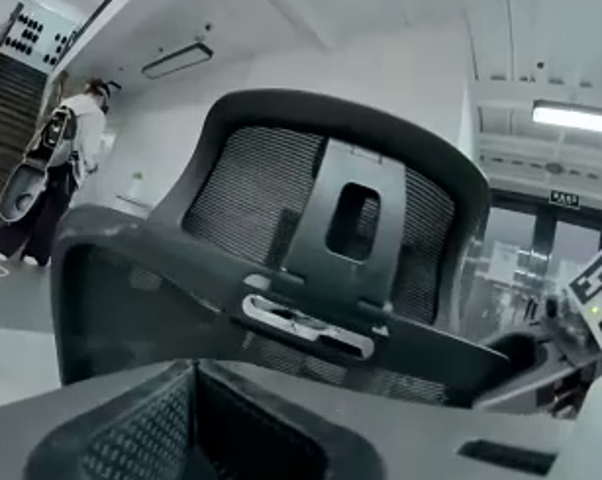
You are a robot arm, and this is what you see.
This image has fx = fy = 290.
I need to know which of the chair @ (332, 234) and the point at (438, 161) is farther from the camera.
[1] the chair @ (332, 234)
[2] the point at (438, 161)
2
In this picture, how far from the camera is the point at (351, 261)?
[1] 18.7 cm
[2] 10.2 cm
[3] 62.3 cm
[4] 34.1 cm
1
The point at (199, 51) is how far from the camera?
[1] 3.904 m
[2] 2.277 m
2
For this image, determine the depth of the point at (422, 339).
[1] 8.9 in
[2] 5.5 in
1
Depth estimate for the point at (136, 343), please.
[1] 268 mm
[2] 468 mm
1
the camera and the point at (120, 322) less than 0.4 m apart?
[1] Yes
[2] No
1
